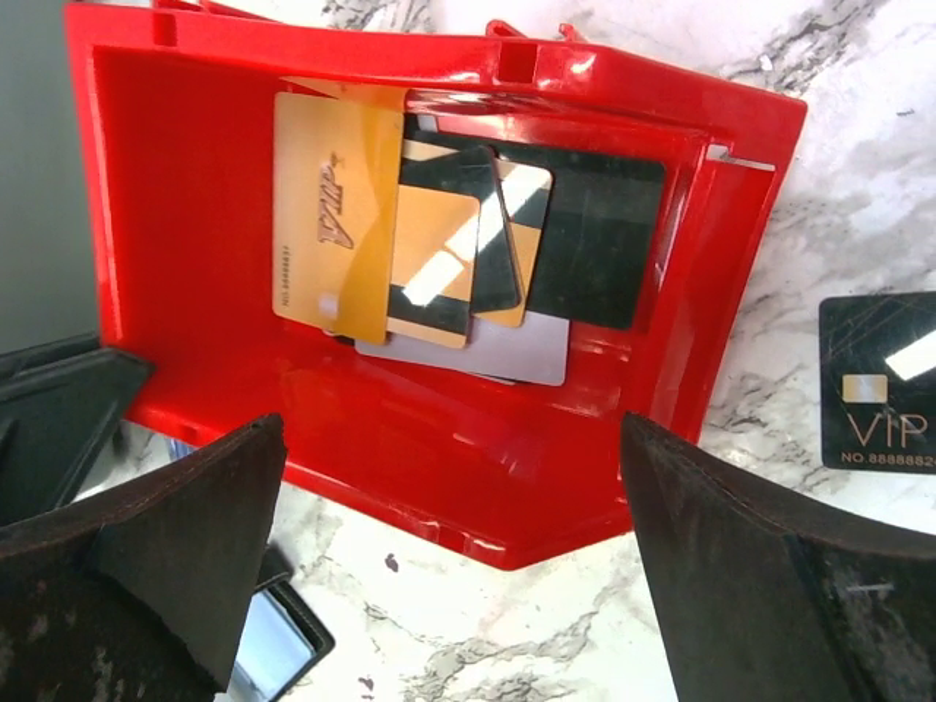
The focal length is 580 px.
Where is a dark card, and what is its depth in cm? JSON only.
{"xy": [875, 337], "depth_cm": 16.6}
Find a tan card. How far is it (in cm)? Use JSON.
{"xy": [337, 146], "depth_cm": 19.9}
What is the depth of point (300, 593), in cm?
30.6
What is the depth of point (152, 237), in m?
0.17
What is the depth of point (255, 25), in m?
0.13
